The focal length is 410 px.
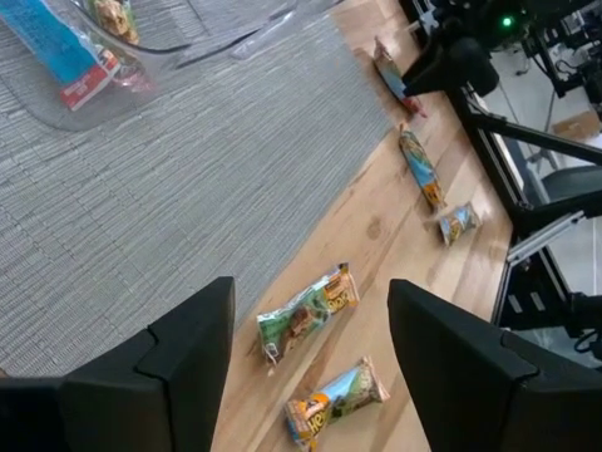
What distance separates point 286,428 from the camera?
0.299 m

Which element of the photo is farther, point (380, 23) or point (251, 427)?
point (380, 23)

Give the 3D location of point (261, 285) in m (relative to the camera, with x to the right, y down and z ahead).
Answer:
(-0.031, 0.047, 0.318)

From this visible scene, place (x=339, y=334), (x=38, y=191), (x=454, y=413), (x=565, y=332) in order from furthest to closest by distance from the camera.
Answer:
(x=565, y=332)
(x=339, y=334)
(x=38, y=191)
(x=454, y=413)

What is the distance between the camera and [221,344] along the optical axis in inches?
3.45

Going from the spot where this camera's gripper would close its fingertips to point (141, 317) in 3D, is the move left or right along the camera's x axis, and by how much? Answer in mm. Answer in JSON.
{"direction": "left", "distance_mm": 103}

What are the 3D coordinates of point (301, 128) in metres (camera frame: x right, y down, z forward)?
(0.000, -0.097, 0.405)

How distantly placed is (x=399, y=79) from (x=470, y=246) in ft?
0.879

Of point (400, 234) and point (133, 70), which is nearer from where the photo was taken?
point (133, 70)

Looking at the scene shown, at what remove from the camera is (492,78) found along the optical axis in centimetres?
45.5

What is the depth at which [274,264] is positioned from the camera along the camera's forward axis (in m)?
0.332

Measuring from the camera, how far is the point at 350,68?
0.507 meters

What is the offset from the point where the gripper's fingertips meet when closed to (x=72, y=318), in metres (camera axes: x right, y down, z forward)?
(-0.131, 0.031, 0.106)

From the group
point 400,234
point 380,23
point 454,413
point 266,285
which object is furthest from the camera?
point 380,23

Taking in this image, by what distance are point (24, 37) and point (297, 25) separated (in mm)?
296

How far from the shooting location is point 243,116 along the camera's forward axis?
35.3 centimetres

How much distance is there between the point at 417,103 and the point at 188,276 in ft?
1.508

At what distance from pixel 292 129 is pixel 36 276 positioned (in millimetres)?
258

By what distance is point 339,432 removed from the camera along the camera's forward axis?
33.4cm

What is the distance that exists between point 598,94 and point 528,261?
1094 mm

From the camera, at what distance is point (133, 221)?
0.256 metres

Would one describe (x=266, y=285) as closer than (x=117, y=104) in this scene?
No

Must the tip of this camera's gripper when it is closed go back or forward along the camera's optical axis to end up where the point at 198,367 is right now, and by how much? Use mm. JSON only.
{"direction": "back", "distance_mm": 38}

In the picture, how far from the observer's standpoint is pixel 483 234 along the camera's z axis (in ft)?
2.206

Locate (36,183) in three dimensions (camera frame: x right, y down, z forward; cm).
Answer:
(-14.9, -2.4, 22.1)

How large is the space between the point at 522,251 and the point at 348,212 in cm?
45.9

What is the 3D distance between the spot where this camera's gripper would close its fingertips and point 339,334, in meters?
0.269
